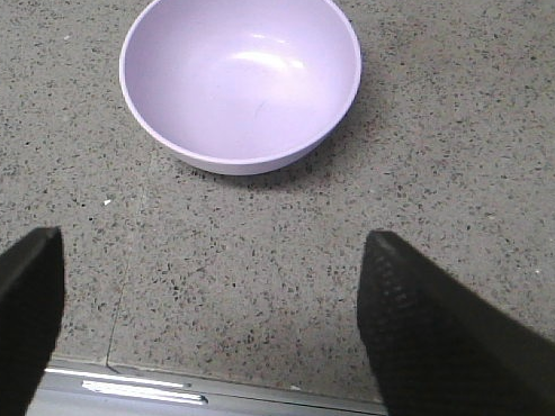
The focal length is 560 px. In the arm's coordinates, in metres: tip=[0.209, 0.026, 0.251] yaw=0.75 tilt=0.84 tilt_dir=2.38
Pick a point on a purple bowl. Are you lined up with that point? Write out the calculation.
Purple bowl: pixel (241, 63)
Spot straight below the gripper: (227, 354)
Gap right in the picture ~ 0.010 m
Gap up in the picture ~ 0.175 m
Picture right, in the arm's axes = (cos(yaw), sin(yaw)) = (cos(0.75), sin(0.75)) = (0.732, 0.682)
Picture up, in the arm's axes = (-sin(yaw), cos(yaw)) = (-0.682, 0.732)
Move = gap right * picture right + gap up * picture up = 0.010 * (0.732, 0.682) + 0.175 * (-0.682, 0.732) = (-0.112, 0.135) m
New position = tip + move = (0.209, 0.026) + (-0.112, 0.135) = (0.097, 0.161) m
Length of the move = sqrt((-0.112)**2 + 0.135**2) = 0.175 m
Lined up (within 0.02 m)? 0.175 >= 0.02, so no
